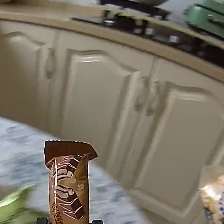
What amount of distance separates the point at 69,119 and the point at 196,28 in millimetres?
694

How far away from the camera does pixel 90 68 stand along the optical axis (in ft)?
3.364

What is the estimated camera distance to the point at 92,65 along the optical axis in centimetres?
101.5

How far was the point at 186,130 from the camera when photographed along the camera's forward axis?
969mm

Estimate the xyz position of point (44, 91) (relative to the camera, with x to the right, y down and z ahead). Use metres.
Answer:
(-0.307, -0.097, 1.150)

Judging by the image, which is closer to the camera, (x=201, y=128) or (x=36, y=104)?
(x=201, y=128)

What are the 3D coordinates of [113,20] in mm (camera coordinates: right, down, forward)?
(19, -423, 1120)

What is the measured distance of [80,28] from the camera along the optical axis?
0.972m

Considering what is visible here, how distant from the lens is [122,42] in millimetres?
934

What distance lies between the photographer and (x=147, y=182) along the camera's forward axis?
1130 millimetres

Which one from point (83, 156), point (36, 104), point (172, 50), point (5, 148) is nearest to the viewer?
point (83, 156)

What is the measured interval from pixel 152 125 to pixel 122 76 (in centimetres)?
22.3

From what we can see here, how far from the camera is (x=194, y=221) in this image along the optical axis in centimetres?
110.4

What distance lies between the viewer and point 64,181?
0.360 feet

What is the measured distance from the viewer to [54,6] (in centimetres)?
154.8

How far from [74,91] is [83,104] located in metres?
0.066

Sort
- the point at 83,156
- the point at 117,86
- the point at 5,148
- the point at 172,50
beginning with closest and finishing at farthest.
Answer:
the point at 83,156
the point at 5,148
the point at 172,50
the point at 117,86

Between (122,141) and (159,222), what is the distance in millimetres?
457

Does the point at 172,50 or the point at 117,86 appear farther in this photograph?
the point at 117,86

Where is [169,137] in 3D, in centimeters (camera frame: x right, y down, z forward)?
(23.4, 9.6, 100.8)

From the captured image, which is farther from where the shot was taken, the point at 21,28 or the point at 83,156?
the point at 21,28

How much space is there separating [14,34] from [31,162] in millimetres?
925

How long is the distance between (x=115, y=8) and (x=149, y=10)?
149 millimetres
